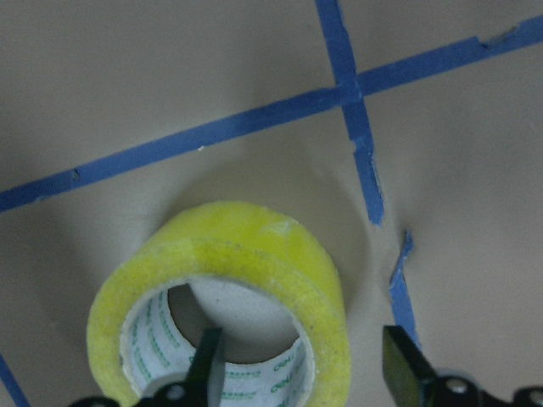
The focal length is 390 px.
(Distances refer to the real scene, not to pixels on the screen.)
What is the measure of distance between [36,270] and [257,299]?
0.402ft

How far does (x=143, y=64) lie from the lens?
0.176m

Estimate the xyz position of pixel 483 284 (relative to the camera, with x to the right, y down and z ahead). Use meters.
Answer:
(0.102, 0.038, 0.190)

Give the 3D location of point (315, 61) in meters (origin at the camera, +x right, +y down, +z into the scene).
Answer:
(0.018, -0.061, 0.168)

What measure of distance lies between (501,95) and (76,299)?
0.764 feet

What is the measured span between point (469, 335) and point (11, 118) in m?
0.251

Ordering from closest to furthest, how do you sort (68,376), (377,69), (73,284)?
(377,69) < (73,284) < (68,376)

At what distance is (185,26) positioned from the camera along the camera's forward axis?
169 millimetres

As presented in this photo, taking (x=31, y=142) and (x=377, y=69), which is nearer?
(x=377, y=69)

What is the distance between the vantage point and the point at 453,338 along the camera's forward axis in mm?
200

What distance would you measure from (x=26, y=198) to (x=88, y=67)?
7.7cm

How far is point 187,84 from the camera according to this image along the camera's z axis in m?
0.176

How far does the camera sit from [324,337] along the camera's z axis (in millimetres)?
155

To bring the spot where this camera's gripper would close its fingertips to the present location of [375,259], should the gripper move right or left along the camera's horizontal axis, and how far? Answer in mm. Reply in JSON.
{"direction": "right", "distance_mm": 38}

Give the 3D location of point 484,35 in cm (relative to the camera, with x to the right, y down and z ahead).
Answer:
(8.6, -6.9, 15.8)

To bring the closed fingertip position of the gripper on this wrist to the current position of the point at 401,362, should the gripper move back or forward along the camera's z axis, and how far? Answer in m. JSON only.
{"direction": "back", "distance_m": 0.021}

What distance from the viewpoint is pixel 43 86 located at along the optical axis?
183mm

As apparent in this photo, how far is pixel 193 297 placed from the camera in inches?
8.21

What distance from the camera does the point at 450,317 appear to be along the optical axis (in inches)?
7.76

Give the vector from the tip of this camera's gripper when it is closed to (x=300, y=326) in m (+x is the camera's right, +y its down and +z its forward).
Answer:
(-0.001, -0.010, -0.006)

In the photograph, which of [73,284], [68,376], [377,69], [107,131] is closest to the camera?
[377,69]

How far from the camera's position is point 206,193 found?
191mm

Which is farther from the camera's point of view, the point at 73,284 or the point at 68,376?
the point at 68,376

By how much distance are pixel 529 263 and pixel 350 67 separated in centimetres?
12.4

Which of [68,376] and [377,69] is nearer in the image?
[377,69]

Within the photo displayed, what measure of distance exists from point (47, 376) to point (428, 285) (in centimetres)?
22.7

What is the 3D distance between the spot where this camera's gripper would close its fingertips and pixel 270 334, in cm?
5.4
